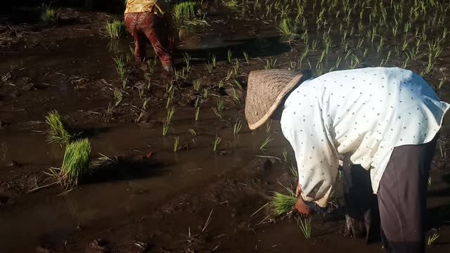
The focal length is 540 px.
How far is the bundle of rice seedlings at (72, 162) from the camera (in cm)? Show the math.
Opposite edges: (81, 138), (70, 186)
Real span ≈ 33.2 cm
Apparent span = √((81 − 70)² + (186 − 138)²) = 49 px
Distance from the camera = focal length × real span ÷ apparent span = 540 × 33.2 ÷ 49 = 365.9 cm
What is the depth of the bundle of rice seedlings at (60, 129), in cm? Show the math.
Opposite edges: (48, 112), (66, 144)
Real span ≈ 28.7 cm
Apparent span = √((66 − 48)² + (144 − 112)²) = 37 px
Distance from the camera = focal length × real span ÷ apparent span = 540 × 28.7 ÷ 37 = 418.9 cm
